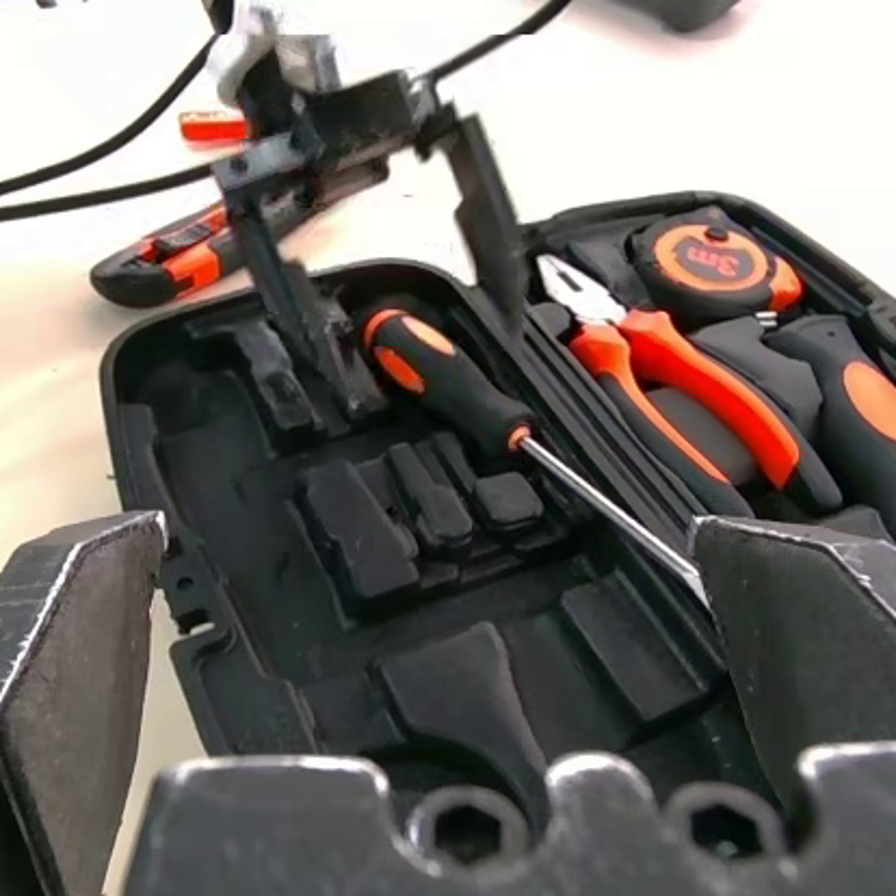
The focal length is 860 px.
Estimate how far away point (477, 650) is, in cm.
23.1
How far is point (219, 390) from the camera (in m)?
0.318
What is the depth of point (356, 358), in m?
0.318
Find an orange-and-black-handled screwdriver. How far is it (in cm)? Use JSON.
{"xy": [881, 449], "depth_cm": 27.3}
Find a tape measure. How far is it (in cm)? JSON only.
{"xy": [702, 265], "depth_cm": 33.8}
